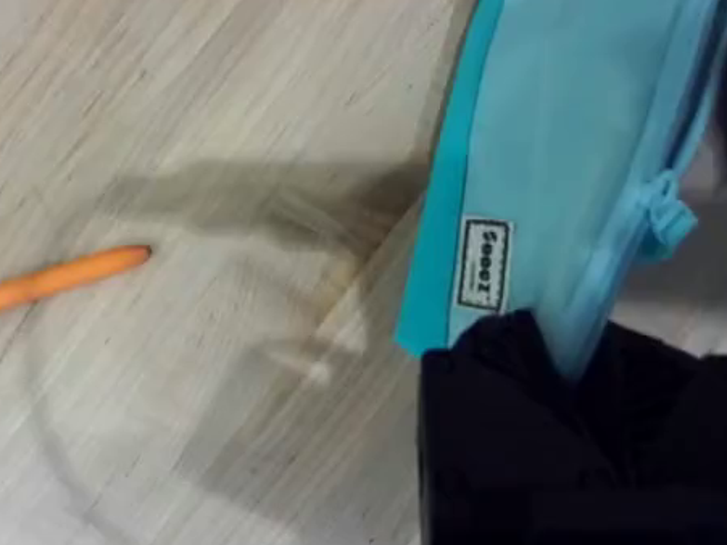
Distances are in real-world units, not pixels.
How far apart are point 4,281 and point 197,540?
0.429 feet

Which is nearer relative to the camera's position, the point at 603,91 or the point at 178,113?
the point at 603,91

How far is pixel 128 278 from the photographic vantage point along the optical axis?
0.246 meters

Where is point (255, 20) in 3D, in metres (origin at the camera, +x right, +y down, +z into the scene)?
(-0.043, -0.102, 0.245)

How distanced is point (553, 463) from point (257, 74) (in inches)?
7.55

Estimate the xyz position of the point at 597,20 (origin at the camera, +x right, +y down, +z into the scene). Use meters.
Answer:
(0.071, -0.076, 0.174)

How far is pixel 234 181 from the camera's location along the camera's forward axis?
247mm

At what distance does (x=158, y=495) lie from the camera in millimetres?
250

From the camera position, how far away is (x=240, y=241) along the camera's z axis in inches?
9.76

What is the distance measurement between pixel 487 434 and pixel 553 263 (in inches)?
2.58

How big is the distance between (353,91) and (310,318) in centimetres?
9.7

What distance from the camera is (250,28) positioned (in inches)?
9.64

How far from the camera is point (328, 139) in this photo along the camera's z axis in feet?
0.815

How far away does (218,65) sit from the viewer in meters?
0.245

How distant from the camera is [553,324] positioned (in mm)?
171

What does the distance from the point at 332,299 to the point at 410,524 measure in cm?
10.6

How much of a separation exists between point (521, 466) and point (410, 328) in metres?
0.106

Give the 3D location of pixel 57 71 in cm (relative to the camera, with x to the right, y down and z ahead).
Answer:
(-11.9, -7.8, 24.1)

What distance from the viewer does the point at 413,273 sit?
227 mm

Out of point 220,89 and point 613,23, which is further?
point 220,89

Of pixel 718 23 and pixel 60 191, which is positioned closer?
pixel 718 23
